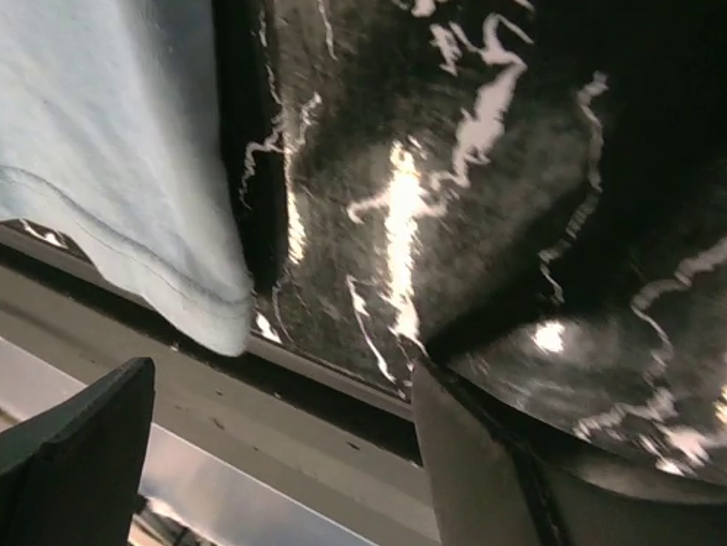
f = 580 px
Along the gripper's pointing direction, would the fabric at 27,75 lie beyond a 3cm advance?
Yep.
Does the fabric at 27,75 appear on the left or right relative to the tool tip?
For the fabric at 27,75, it's left.
